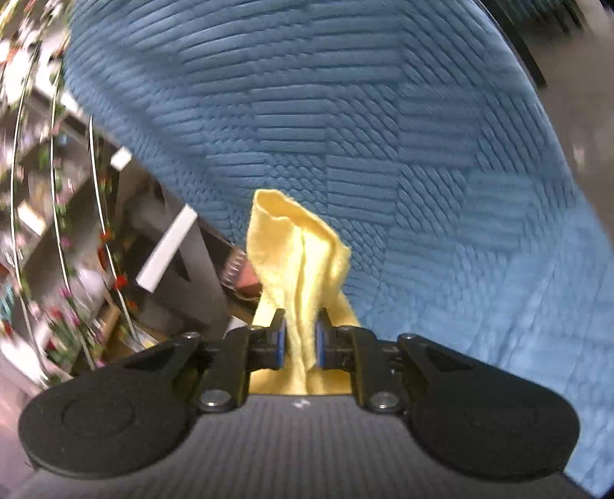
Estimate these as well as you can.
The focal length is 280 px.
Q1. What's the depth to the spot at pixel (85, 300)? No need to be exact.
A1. 98 cm

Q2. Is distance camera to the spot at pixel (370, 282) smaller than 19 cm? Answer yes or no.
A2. No

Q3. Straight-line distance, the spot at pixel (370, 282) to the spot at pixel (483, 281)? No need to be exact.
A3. 11 cm

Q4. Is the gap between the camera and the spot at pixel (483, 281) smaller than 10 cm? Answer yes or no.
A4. No

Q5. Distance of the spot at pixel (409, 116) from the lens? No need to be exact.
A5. 18 cm

